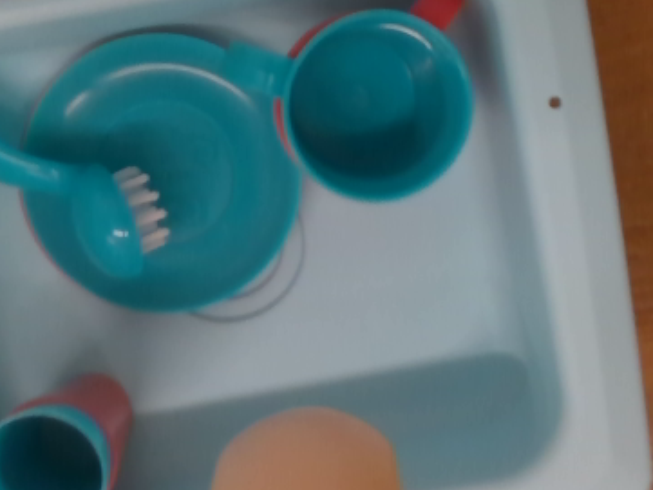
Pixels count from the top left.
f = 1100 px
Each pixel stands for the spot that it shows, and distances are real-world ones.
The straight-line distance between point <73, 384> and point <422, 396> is 12.6 centimetres.
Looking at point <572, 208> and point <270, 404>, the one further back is point <270, 404>.
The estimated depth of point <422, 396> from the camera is 40.7 centimetres.
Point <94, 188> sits 36.2 centimetres from the camera.
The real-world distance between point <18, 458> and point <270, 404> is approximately 9.1 centimetres.
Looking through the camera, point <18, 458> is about 37.0 centimetres away.
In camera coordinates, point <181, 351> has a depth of 40.6 centimetres.
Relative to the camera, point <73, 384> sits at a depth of 39.1 centimetres.
